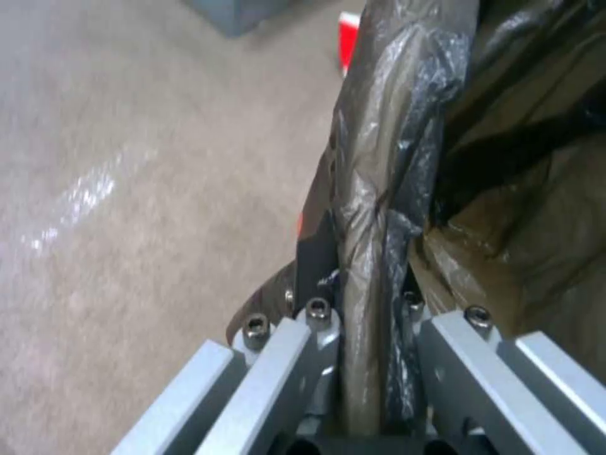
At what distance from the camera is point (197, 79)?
0.632 metres

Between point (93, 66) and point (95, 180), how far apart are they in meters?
0.212

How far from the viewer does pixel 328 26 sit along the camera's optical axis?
89.0cm

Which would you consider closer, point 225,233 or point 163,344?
point 163,344

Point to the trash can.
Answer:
(391, 178)

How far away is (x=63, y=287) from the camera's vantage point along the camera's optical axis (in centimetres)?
38.7

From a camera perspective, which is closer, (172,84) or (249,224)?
(249,224)

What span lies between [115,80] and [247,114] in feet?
0.794

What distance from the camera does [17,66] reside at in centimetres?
51.8

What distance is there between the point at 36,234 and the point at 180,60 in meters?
0.371

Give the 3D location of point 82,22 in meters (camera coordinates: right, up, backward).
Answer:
(-0.431, 0.314, -0.610)

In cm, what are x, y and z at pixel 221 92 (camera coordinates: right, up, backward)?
(-16.2, 21.6, -63.3)

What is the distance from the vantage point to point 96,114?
52.0 cm

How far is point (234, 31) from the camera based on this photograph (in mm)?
710

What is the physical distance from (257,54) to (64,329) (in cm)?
56.9

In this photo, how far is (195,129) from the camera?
56.7 cm

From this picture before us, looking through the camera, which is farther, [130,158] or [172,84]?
[172,84]

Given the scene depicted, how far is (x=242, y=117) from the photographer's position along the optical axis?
0.618 meters
